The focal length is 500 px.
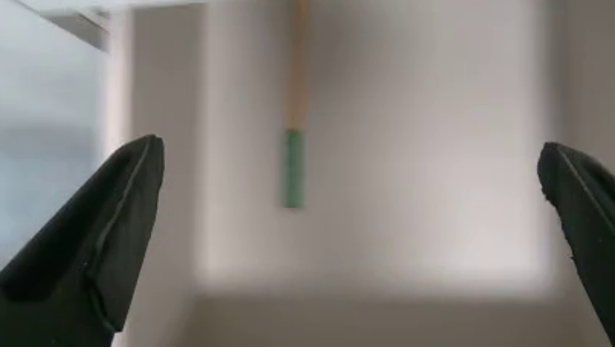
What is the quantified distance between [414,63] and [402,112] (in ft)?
0.151

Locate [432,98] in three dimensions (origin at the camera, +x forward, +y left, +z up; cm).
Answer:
(44.9, -11.3, 6.7)

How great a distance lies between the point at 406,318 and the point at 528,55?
0.254 m

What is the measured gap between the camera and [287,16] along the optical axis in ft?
1.549

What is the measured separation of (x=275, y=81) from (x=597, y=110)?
26.6 centimetres

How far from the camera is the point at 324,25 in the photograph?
469 millimetres

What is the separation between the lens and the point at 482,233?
42.8cm

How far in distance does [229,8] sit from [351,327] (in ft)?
1.008

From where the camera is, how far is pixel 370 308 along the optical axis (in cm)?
43.4

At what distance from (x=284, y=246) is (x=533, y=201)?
219 millimetres

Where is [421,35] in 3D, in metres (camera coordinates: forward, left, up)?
(0.454, -0.105, 0.125)

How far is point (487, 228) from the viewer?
428 mm

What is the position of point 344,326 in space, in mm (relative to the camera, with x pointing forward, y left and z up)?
(436, -32, -132)

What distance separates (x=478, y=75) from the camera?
443mm

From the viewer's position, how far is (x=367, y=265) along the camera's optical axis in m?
0.439

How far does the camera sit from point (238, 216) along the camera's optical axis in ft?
1.501

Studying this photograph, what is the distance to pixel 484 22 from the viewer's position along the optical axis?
446mm

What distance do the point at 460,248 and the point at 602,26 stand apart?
202 mm
